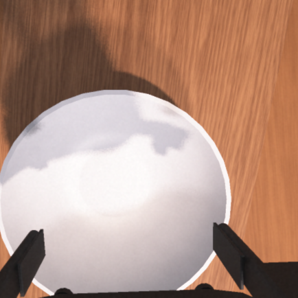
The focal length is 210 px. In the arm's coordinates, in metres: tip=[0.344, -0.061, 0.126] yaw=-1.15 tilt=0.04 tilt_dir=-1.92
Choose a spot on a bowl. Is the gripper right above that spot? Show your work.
Bowl: at (114, 194)
Where the gripper would land: (121, 178)
Offset right in the image ≈ -0.007 m
Offset up in the image ≈ -0.015 m
Image right, in the arm's axes = (cos(yaw), sin(yaw)) = (cos(-1.15), sin(-1.15)) = (0.408, -0.913)
Image up, in the arm's axes = (-sin(yaw), cos(yaw)) = (0.913, 0.408)
Move = offset right × image right + offset up × image up = -0.007 × (0.408, -0.913) + (-0.015) × (0.913, 0.408) = (-0.017, 0.000) m
Goal = tip + move = (0.344, -0.061) + (-0.017, 0.000) = (0.327, -0.061) m
Distance to move = √((-0.017)² + 0.000²) = 0.017 m
Lined up (within 0.02 m)? 0.017 < 0.02, so yes
